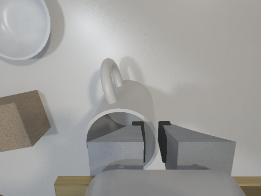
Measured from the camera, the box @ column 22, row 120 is 9.2 inches away.
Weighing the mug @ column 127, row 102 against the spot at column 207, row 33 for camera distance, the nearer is the mug @ column 127, row 102.
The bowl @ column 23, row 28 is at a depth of 9.7 inches.
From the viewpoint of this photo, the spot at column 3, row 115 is 9.1 inches away.
